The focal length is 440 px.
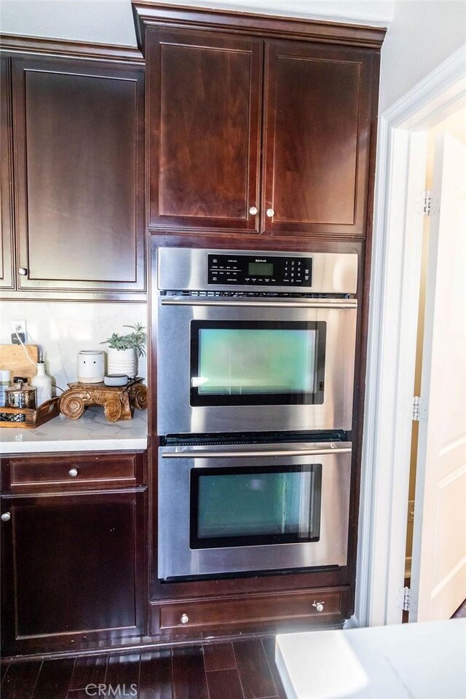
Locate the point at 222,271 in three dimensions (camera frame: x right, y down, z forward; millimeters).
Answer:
(-40, -300, 1679)

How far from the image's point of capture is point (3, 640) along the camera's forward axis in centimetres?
168

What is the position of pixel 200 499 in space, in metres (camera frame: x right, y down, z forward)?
(-0.13, 0.60, 1.75)

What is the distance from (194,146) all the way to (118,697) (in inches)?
80.1

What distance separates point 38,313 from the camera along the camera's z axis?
2.23m

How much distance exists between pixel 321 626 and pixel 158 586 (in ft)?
2.45

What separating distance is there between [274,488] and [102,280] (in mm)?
1156

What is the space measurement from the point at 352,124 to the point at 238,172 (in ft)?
1.64

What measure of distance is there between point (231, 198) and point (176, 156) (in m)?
0.25

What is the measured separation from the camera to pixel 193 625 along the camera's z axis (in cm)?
180

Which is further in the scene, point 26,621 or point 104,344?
point 104,344

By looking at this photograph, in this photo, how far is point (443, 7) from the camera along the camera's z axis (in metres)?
1.33

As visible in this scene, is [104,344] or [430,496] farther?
[104,344]

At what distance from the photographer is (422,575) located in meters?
1.76

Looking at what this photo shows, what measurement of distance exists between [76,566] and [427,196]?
1.97 m

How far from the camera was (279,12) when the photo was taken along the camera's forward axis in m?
1.59

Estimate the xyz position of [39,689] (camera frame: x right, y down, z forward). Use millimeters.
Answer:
(-709, 1246, 1607)

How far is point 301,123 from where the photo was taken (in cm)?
169

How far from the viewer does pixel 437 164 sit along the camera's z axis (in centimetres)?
163

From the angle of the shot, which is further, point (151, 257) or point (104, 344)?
point (104, 344)

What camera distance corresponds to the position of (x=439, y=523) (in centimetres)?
181
